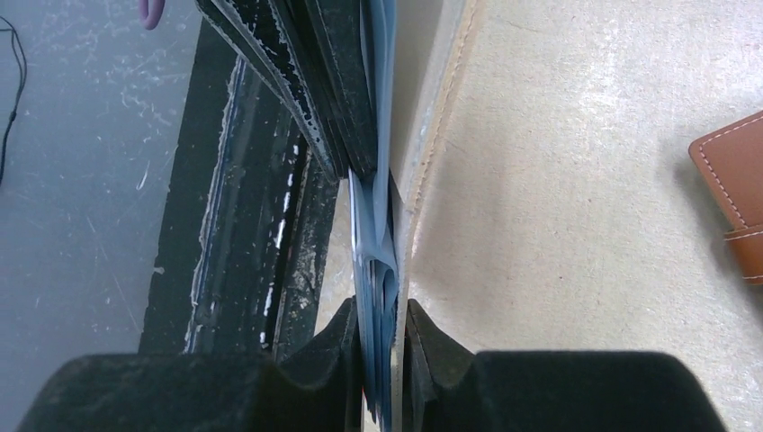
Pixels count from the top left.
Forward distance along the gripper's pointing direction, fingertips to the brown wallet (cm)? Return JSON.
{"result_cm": 4.1}

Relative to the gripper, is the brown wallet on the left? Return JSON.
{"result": false}

